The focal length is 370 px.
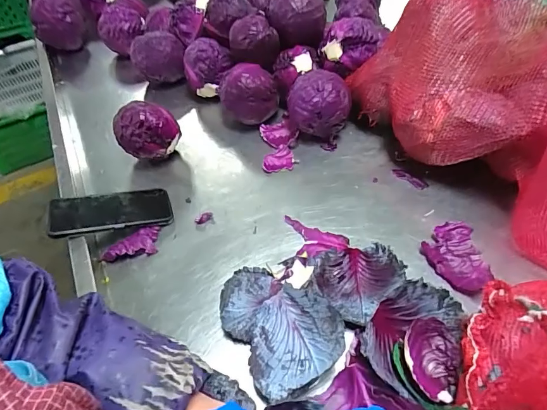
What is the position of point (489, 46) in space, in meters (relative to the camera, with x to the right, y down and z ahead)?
(0.316, -0.232, 0.528)

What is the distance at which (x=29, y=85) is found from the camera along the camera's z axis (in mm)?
1626

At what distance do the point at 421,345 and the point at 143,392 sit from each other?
0.297 meters

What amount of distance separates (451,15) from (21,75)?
1678 mm

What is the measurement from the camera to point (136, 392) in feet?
0.901

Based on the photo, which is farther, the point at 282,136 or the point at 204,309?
the point at 282,136

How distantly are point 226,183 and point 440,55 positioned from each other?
392mm

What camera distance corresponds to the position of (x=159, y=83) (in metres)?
0.844

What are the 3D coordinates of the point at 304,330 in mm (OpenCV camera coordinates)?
(37, 152, 450)

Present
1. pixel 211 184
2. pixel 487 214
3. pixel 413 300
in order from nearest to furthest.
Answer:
1. pixel 413 300
2. pixel 487 214
3. pixel 211 184

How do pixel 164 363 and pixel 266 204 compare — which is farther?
pixel 266 204

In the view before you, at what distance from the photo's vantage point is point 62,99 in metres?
0.884

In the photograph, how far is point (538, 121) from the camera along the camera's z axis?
454 mm

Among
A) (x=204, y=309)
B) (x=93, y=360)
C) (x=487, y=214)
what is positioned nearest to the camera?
(x=93, y=360)

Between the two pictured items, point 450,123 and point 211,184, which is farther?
point 211,184

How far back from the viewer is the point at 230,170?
25.99 inches

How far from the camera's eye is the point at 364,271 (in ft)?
1.616

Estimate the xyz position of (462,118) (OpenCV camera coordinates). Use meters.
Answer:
(0.269, -0.123, 0.516)

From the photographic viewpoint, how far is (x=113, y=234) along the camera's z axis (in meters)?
0.563

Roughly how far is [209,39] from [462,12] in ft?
1.537

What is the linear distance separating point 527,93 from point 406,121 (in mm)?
160

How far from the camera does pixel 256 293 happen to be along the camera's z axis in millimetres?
494

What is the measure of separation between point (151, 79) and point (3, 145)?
51.54 inches
